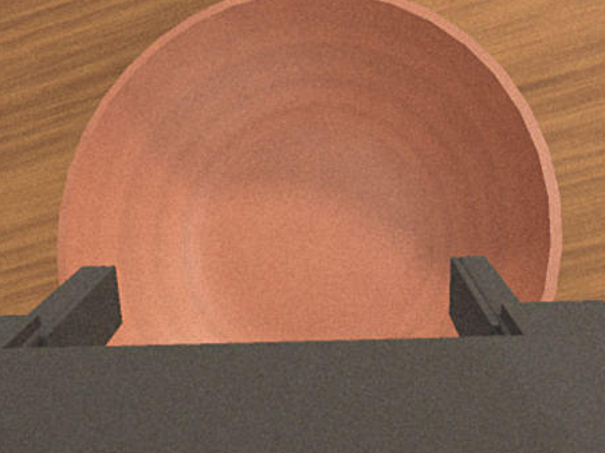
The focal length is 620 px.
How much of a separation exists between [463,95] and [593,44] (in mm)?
55

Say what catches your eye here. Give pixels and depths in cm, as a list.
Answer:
- bowl [309, 174]: 22.0 cm

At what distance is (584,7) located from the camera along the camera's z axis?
8.19 inches

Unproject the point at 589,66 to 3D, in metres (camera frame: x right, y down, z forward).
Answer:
(0.098, -0.055, 0.205)

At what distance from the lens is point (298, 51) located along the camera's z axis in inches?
8.32

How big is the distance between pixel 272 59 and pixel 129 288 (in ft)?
0.307

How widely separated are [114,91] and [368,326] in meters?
0.116

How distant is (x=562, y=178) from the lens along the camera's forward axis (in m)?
0.203

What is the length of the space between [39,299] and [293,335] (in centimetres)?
10.4

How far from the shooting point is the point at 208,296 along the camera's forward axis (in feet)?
0.733

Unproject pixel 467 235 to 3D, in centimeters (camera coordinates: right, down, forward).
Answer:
(5.4, 0.3, 19.8)

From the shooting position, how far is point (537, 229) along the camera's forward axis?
0.173 meters

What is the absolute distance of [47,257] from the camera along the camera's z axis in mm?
247

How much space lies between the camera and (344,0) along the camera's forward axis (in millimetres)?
194

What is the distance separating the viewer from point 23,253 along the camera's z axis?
0.819ft
